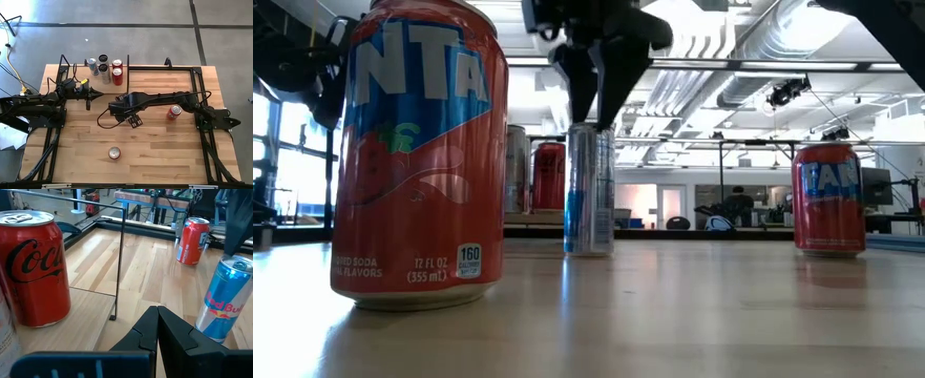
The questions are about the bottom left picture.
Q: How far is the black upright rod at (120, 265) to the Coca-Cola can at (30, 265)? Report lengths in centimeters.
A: 11.2
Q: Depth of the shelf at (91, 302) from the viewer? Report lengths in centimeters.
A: 26.7
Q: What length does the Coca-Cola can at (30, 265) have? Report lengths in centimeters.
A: 12.6
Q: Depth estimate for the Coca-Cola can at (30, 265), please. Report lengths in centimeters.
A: 16.6
